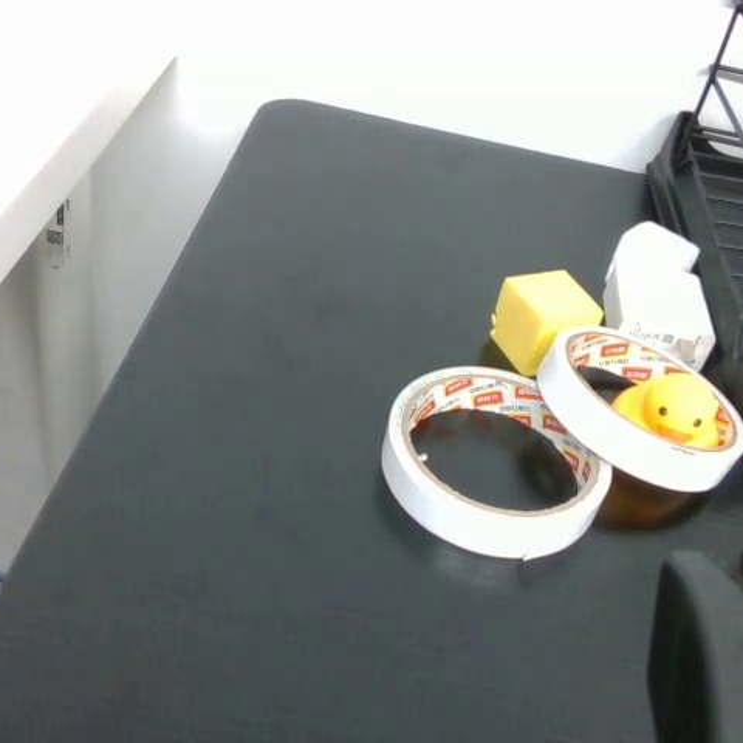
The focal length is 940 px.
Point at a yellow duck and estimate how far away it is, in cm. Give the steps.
Location: (675, 406)
Edges: (628, 390), (714, 418)
Apparent span = √((714 - 628)² + (418 - 390)²) = 90 px
Physical span ≈ 3.9 cm
Distance = focal length × physical span / apparent span = 940 × 3.9 / 90 = 40.7 cm
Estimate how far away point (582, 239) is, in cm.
56.6
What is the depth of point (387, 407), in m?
0.414
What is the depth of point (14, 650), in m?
0.293
